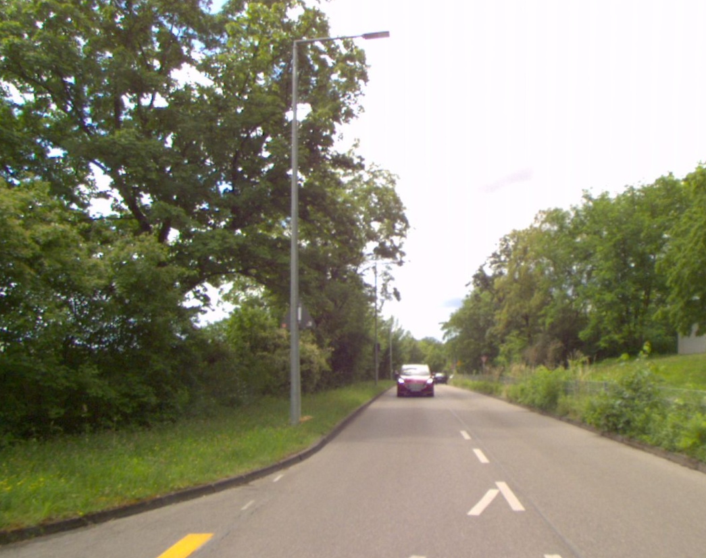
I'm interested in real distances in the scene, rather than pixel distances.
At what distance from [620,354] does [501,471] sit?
154 feet

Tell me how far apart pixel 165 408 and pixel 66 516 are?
7448 mm

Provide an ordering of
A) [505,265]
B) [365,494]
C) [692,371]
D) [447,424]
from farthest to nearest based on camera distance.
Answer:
1. [505,265]
2. [692,371]
3. [447,424]
4. [365,494]

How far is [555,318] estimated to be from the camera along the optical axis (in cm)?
4806

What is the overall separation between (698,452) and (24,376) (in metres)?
10.4

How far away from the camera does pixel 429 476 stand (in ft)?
28.0

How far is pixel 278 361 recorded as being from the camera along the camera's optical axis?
2328 cm

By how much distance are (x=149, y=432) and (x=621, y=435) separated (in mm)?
9337

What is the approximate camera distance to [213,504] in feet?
24.3

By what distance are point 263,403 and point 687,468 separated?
44.3ft

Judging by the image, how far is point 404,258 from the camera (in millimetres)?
35505

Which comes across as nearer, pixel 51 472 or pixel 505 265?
pixel 51 472

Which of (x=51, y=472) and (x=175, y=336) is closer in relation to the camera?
(x=51, y=472)

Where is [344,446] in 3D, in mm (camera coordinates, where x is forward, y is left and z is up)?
(12058, 131, -3372)

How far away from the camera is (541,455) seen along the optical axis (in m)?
10.3

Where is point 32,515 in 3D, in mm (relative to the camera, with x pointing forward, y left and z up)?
(6279, 3193, -2403)

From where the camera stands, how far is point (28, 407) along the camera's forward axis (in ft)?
35.3

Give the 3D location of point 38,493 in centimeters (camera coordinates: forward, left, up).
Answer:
(681, 338, -236)

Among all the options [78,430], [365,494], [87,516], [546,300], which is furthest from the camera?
[546,300]

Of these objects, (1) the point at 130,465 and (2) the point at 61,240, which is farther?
(2) the point at 61,240

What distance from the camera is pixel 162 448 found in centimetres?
1059

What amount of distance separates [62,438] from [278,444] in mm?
5146

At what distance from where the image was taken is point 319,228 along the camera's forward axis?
2278cm
